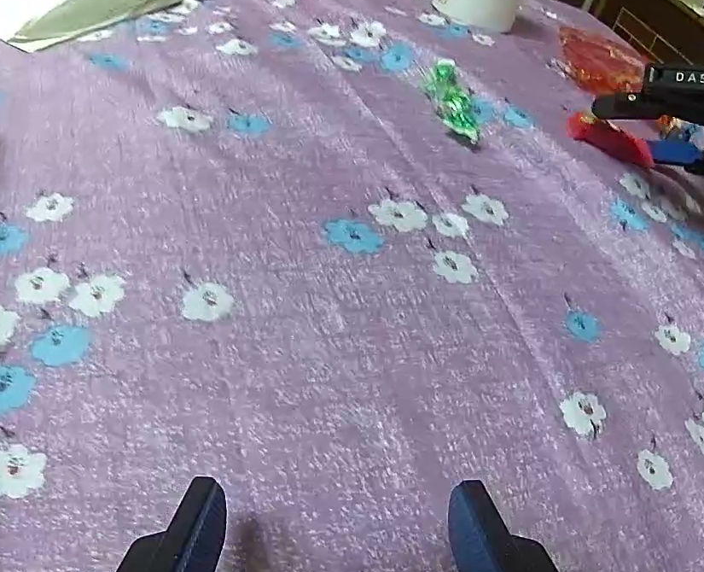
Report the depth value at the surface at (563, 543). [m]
0.148 m
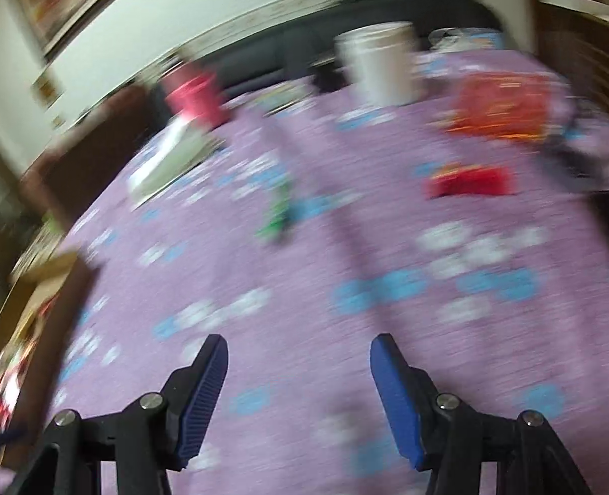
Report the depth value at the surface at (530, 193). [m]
0.199 m
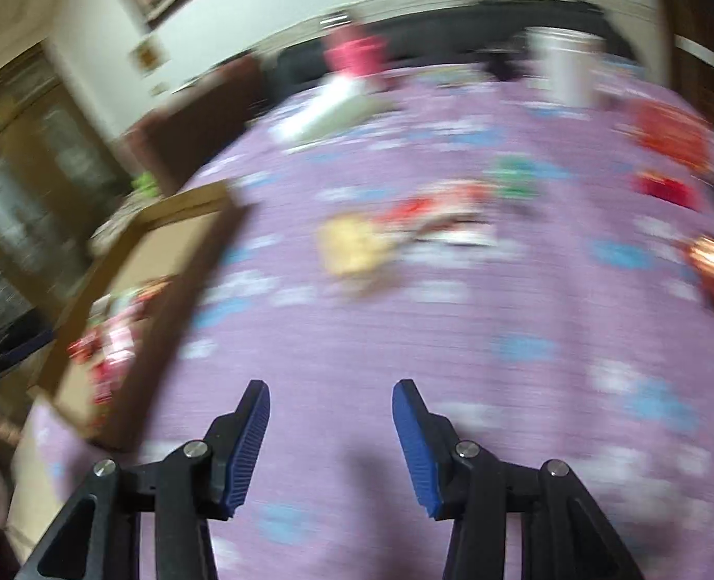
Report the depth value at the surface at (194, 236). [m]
0.348 m
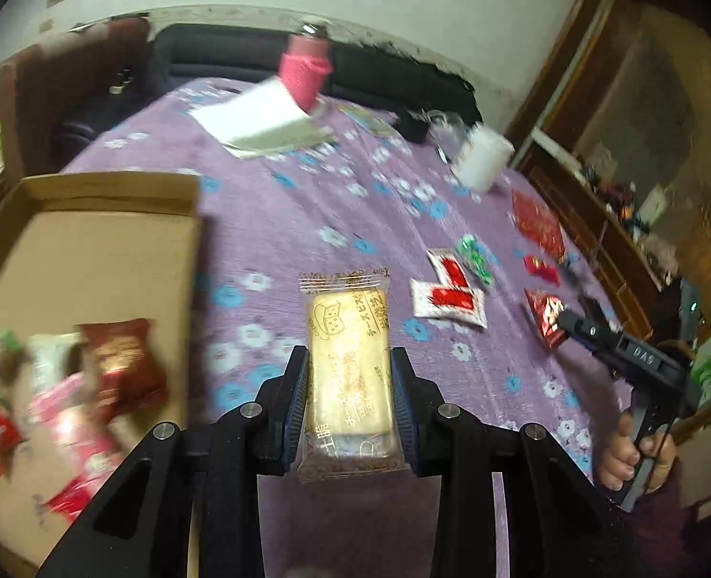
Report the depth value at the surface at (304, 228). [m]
0.266 m
